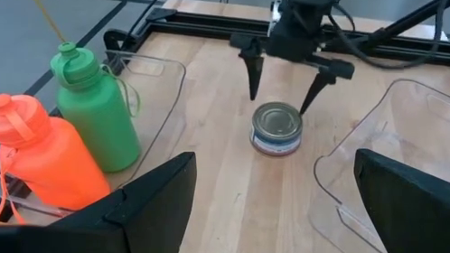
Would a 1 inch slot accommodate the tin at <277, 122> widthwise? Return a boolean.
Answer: False
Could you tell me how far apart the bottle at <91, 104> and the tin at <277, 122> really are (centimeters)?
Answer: ~25.6 centimeters
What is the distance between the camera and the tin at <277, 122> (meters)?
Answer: About 0.452 meters.
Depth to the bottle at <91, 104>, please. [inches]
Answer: Roughly 13.3 inches from the viewpoint.
